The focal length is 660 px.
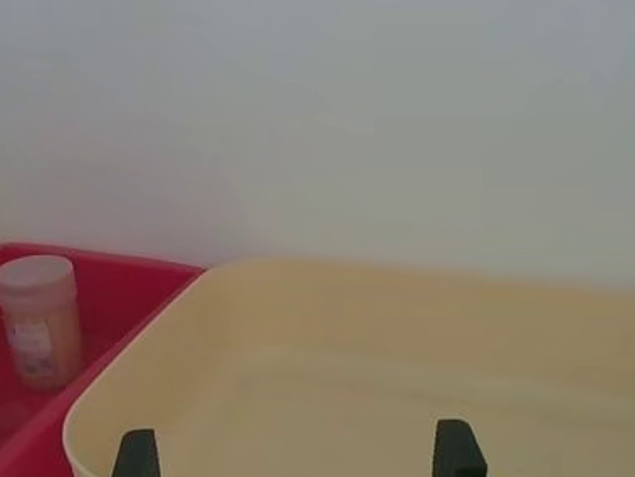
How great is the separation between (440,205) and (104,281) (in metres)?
0.246

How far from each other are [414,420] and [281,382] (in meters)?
0.096

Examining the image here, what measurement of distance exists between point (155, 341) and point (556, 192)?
25.3cm

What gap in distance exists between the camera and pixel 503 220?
1.389 ft

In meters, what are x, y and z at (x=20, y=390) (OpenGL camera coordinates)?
(-0.199, -0.102, -0.423)

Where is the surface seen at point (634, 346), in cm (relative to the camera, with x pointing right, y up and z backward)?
(19.5, -6.8, -41.6)

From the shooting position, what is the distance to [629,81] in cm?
37.7

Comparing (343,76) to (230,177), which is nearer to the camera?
(343,76)

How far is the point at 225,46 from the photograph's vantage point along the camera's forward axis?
1.396ft

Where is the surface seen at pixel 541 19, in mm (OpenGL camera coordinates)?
(120, 117, -375)

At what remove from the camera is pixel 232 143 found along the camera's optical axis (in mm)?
451

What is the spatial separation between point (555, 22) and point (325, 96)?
13.5 cm

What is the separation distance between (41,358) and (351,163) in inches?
9.43

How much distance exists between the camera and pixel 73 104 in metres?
0.470

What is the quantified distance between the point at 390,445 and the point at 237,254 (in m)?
0.179

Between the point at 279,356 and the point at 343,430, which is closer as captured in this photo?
the point at 343,430

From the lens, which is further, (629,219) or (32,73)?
(32,73)

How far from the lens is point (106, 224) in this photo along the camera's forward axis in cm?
50.1

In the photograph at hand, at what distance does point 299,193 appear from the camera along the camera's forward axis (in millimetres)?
453

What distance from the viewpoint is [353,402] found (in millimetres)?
430

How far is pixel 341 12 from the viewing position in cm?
40.0
